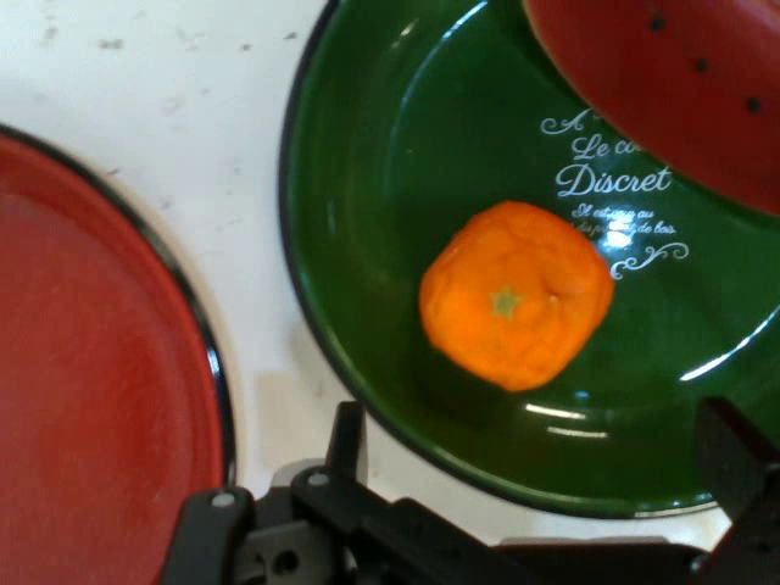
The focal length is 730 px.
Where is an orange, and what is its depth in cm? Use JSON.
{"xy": [516, 295], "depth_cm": 23.0}
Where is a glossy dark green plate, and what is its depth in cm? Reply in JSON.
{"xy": [432, 115], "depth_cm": 27.1}
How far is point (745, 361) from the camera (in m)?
0.264
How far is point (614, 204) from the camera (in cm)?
26.7
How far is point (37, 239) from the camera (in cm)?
29.1
